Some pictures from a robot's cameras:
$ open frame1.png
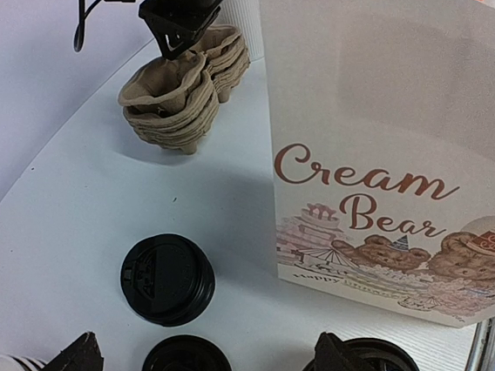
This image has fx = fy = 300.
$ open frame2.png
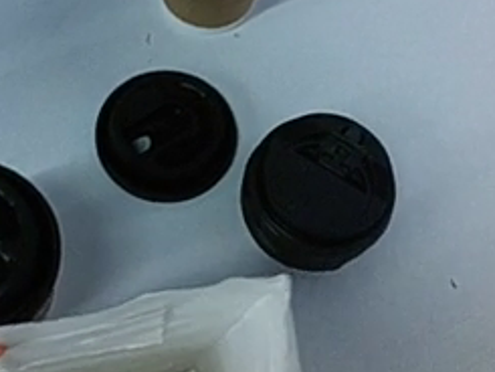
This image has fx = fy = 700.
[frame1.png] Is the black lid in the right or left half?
left
